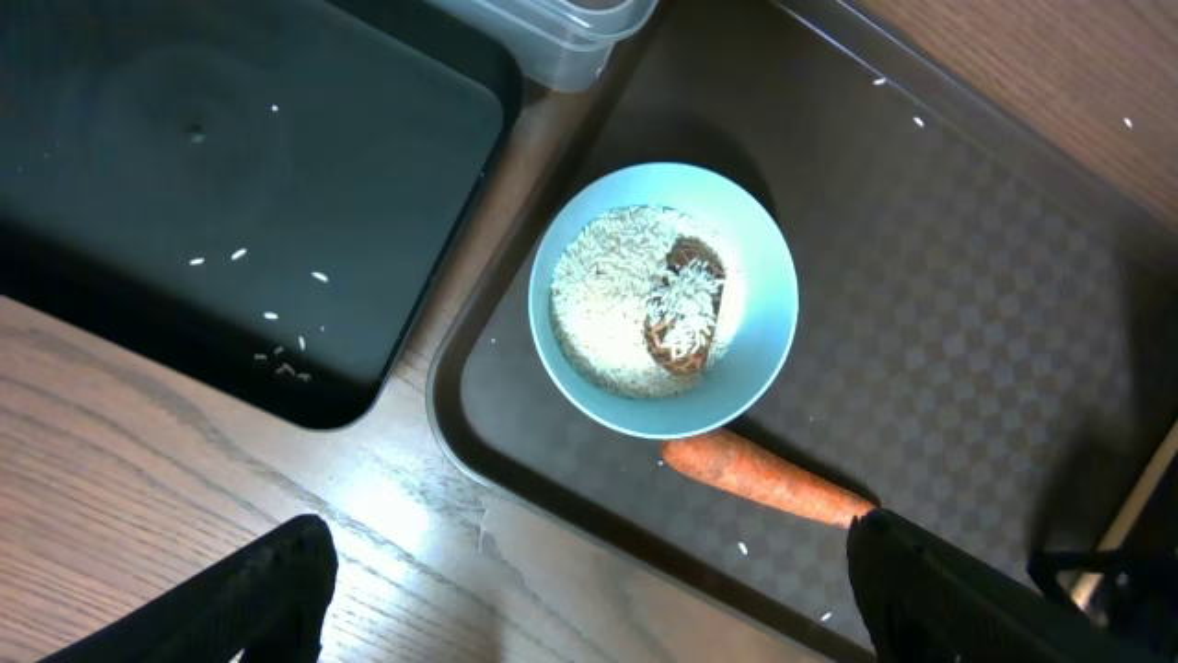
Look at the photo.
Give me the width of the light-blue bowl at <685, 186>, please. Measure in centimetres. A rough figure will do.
Around 12 centimetres
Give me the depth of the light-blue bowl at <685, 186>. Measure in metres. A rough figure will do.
Around 0.28 metres
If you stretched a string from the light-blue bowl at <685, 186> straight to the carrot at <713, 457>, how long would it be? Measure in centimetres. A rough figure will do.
Around 13 centimetres
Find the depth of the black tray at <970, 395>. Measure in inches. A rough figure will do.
Around 13 inches
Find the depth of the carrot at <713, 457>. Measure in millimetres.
Around 284 millimetres
